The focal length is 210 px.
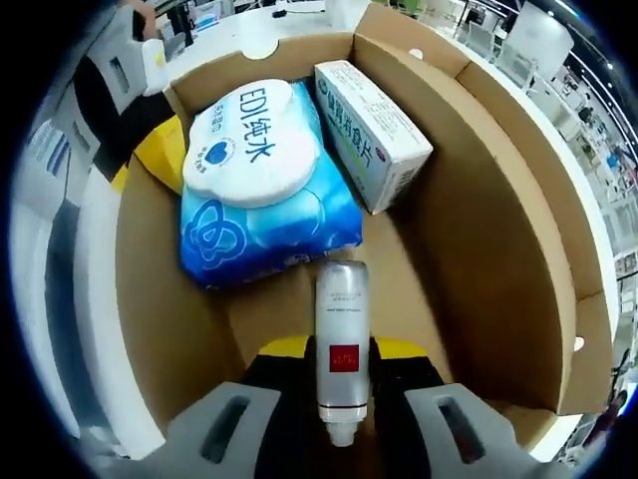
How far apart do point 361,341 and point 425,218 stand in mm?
82

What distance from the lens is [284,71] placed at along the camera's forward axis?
0.396 feet

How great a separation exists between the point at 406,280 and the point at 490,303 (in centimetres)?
6.2

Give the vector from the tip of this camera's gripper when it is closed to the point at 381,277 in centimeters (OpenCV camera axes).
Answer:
(2.0, -3.3, 0.8)

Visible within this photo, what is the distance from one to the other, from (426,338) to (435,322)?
0.013 metres

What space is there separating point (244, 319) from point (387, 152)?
12.9 centimetres

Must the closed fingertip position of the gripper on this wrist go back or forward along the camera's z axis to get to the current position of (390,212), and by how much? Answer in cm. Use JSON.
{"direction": "forward", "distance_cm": 2.1}

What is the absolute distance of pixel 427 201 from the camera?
4.55 inches

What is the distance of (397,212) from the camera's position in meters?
0.148

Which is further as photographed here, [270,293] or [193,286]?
[270,293]

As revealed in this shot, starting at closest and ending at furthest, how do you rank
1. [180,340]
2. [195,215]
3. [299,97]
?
1. [180,340]
2. [195,215]
3. [299,97]

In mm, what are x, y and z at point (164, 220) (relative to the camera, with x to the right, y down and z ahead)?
(-91, -13, 86)

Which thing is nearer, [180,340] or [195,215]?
[180,340]

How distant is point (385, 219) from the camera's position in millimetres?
148

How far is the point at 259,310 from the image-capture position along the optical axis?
4.91 inches

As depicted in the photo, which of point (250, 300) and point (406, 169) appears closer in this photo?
point (406, 169)

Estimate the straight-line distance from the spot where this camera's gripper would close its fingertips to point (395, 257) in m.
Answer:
0.056

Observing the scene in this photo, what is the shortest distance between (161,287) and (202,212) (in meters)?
0.042

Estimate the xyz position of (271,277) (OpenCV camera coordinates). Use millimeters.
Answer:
(-41, 22, 132)

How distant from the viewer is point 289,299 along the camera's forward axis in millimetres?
128

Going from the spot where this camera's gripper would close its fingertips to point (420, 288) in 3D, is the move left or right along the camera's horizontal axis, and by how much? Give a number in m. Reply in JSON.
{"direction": "right", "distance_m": 0.048}

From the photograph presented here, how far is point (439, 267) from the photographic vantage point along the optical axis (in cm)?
12.1

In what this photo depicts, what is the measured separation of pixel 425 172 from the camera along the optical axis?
108 millimetres

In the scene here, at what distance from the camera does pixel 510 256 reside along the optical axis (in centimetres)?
6.7

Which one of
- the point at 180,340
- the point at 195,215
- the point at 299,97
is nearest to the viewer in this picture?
the point at 180,340

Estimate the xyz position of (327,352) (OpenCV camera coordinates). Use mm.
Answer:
(-3, 56, 98)

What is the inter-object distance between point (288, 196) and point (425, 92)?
90 mm
